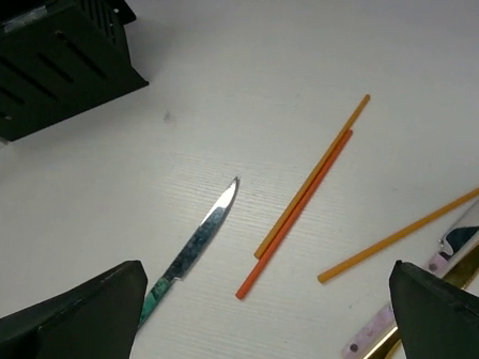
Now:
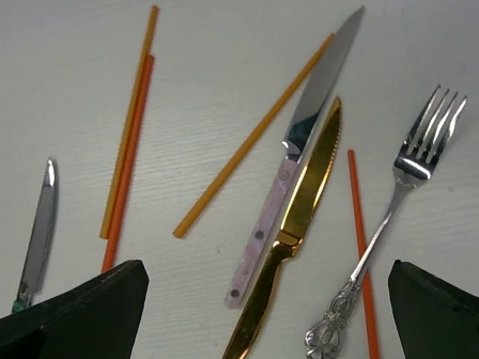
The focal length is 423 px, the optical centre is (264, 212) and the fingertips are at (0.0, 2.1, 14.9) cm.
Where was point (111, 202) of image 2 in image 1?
[274, 231]
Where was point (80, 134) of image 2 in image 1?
[268, 168]
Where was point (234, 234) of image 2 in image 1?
[369, 298]
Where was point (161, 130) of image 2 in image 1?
[336, 191]
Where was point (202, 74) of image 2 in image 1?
[388, 160]
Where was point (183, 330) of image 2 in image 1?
out of view
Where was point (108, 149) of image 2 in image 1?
[287, 188]
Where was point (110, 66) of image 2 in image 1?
[313, 126]
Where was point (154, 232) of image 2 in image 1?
[299, 269]
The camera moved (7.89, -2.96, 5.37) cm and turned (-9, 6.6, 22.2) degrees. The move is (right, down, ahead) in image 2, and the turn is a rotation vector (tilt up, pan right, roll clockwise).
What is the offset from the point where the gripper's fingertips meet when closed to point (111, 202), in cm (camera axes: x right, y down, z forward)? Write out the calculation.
In image 1: (274, 231)
Lens distortion: small
With the camera's turn undone = (274, 231) rotated by (9, -6.6, -22.2) degrees = (220, 170)
Parallax in x = 220 − 111 = 109 px
Pixels from centre = 220 − 264 = -44 px
Depth = (focal length × move right − pixels from centre × move ahead) / parallax = (423 × 7.89 − (-44) × 5.37) / 109 = (3337.47 − (-236.28)) / 109 = 3573.75 / 109 = 32.8 cm
Right of the camera = (x − centre x) × depth / focal length = (111 − 264) × 32.8 / 423 = -11.9 cm
Down from the camera = (y − centre y) × depth / focal length = (202 − 212) × 32.8 / 423 = -0.8 cm
Offset = (right, down, depth) − fingertips = (-11.9, -0.8, 32.8) − (0.0, 2.1, 14.9) = (-11.9, -2.9, 17.9) cm
Between the fingers? no
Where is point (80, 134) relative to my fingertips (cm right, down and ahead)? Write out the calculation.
In image 1: (268, 168)
Lens distortion: small
With the camera's turn undone = (268, 168) rotated by (9, -6.6, -22.2) degrees = (189, 112)
Parallax in x = 189 − 80 = 109 px
Pixels from centre = 189 − 264 = -75 px
Depth = (focal length × move right − pixels from centre × move ahead) / parallax = (423 × 7.89 − (-75) × 5.37) / 109 = (3337.47 − (-402.75)) / 109 = 3740.22 / 109 = 34.3 cm
Right of the camera = (x − centre x) × depth / focal length = (80 − 264) × 34.3 / 423 = -14.9 cm
Down from the camera = (y − centre y) × depth / focal length = (134 − 212) × 34.3 / 423 = -6.3 cm
Offset = (right, down, depth) − fingertips = (-14.9, -6.3, 34.3) − (0.0, 2.1, 14.9) = (-14.9, -8.4, 19.4) cm
Between the fingers? no
